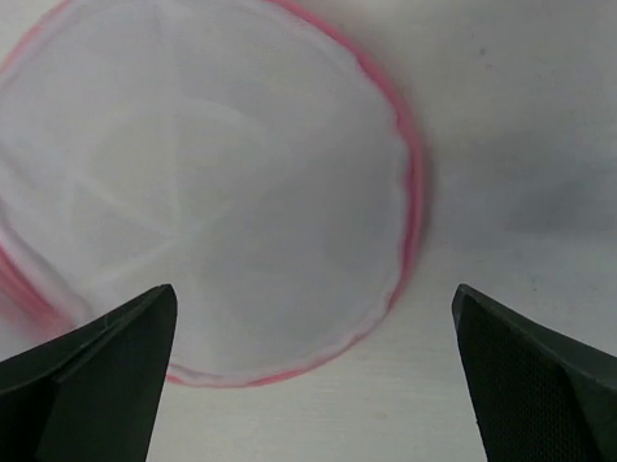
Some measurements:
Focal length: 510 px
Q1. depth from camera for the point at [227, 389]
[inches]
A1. Maybe 10.4 inches.

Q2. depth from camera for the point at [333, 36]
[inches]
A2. Maybe 6.2 inches.

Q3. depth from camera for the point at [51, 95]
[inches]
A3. Maybe 8.4 inches.

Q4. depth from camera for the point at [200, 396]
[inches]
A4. Maybe 10.8 inches.

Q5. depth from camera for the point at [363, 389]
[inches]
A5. Maybe 8.9 inches.

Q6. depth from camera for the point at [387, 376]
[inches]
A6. Maybe 8.5 inches.

